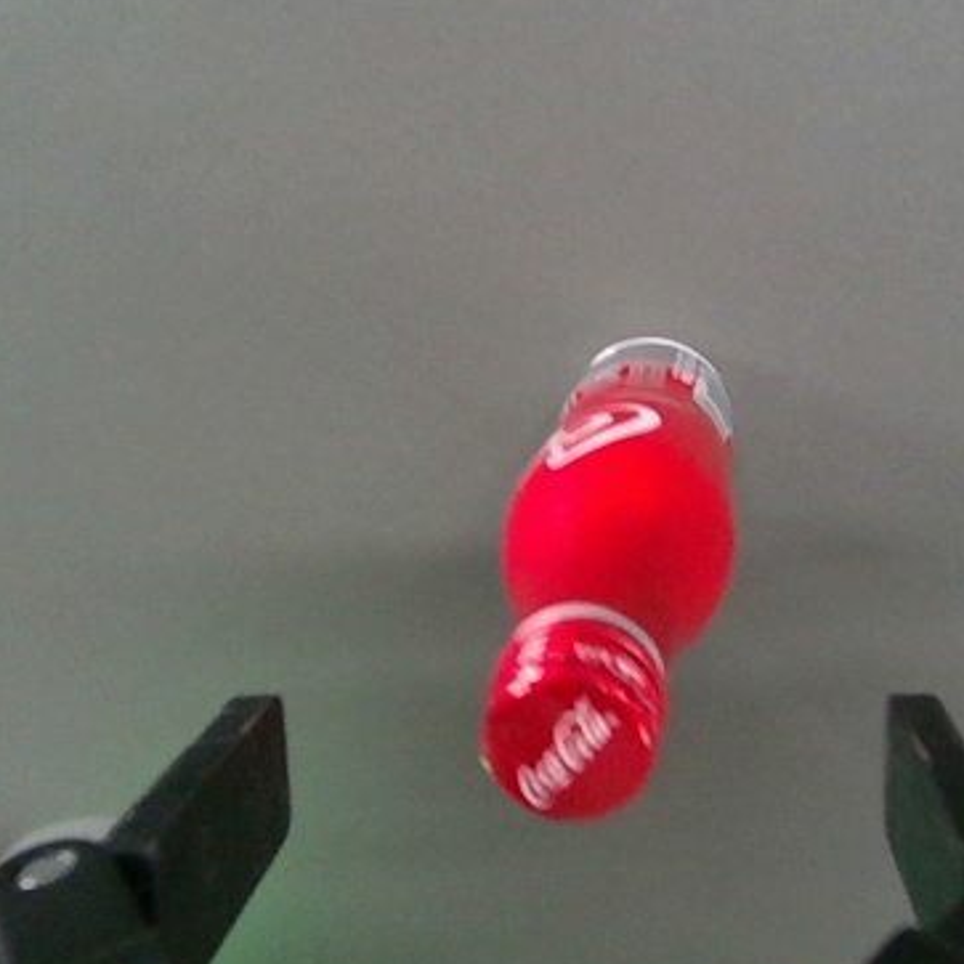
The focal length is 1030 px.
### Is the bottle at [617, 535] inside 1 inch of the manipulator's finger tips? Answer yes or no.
no

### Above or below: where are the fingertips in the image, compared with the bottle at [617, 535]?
below

